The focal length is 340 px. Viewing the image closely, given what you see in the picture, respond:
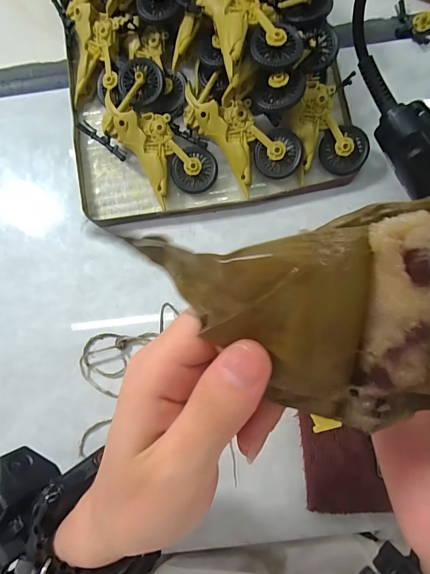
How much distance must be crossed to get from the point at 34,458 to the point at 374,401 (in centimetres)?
18.8

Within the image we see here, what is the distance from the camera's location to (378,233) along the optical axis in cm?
9.5

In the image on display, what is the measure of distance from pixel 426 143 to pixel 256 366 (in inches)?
8.64

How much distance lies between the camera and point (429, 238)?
0.302 ft

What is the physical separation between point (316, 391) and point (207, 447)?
0.144 ft

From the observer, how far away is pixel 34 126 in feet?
1.054

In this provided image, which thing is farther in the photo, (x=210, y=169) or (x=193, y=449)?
(x=210, y=169)

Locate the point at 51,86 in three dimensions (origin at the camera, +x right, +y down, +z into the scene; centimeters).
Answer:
(-15.8, -19.3, 32.8)

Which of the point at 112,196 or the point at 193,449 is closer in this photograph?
the point at 193,449

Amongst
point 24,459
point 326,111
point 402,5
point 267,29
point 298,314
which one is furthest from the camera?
point 402,5

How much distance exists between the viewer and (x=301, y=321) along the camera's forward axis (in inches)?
4.00

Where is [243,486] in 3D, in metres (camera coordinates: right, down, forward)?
(0.022, 0.153, 0.262)

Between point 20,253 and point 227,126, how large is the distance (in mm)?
209

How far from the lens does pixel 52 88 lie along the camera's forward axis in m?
0.328

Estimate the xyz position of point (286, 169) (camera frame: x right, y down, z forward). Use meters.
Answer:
(0.058, -0.096, 0.278)

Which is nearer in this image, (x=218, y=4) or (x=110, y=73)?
(x=218, y=4)

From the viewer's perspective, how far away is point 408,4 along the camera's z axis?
1.027ft

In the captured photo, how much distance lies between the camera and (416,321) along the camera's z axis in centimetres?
9.8

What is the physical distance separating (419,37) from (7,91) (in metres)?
0.388

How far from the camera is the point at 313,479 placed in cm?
25.2

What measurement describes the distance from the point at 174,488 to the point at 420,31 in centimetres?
40.8

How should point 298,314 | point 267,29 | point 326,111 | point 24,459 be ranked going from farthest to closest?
point 326,111, point 267,29, point 24,459, point 298,314

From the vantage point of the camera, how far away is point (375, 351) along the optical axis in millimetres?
109
